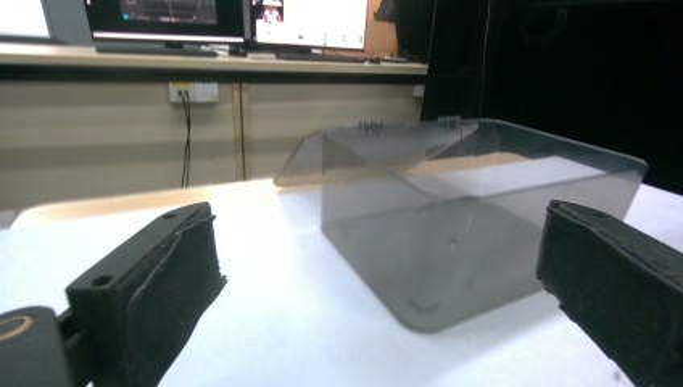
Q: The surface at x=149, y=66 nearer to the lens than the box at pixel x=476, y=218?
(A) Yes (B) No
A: B
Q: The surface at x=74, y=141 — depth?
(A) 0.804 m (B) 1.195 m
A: B
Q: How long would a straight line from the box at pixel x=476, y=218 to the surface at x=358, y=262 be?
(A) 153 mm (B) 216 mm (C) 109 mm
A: C
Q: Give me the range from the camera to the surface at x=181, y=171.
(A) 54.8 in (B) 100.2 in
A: A
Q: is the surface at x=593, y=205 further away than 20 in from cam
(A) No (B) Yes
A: A
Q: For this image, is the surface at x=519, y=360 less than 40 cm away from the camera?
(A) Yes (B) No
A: A
